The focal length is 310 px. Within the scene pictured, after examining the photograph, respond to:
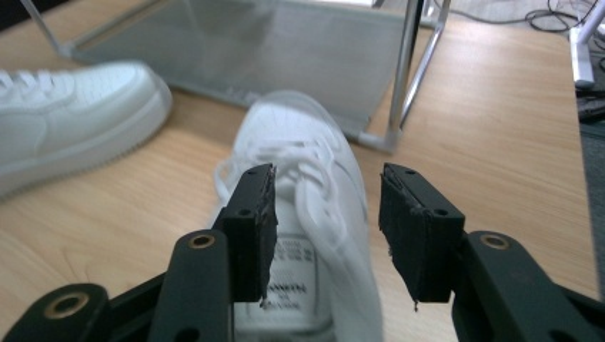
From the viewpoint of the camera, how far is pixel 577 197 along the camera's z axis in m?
0.25

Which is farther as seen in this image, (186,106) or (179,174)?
(186,106)

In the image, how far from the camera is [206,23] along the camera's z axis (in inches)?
18.76

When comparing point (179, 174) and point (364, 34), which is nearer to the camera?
point (179, 174)

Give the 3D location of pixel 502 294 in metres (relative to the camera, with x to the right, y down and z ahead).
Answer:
(0.034, 0.021, 0.052)

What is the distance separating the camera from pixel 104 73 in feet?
0.97

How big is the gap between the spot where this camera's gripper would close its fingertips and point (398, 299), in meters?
0.14

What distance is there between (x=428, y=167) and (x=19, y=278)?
1.116 ft

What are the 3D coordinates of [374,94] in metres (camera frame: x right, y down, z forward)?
(0.080, -0.084, 0.343)

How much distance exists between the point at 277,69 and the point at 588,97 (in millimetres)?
1476

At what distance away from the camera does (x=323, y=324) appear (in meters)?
0.14

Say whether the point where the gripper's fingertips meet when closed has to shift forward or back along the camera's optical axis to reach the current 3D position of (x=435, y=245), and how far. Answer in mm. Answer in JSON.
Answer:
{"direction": "back", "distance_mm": 41}

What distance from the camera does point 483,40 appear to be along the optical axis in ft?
1.33

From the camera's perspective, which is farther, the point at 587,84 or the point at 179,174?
the point at 587,84

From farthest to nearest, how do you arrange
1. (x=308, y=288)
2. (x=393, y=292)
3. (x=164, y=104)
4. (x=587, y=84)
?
(x=587, y=84) → (x=164, y=104) → (x=393, y=292) → (x=308, y=288)

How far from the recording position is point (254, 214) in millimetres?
74

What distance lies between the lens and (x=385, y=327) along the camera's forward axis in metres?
0.20

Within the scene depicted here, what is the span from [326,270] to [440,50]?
0.36 metres

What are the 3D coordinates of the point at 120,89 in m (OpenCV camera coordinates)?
(-0.169, -0.076, 0.287)

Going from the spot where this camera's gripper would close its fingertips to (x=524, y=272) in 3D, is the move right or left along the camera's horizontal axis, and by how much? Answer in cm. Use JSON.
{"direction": "right", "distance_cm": 3.2}

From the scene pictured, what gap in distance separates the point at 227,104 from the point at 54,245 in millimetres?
205

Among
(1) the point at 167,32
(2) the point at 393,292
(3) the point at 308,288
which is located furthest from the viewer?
(1) the point at 167,32

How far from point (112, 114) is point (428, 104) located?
31.4 centimetres

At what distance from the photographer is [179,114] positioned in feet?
1.13

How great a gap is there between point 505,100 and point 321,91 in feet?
0.65

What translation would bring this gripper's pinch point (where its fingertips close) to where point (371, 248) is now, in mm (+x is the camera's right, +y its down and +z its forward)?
(43, 52, 120)

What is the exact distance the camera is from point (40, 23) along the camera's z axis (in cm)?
41.2
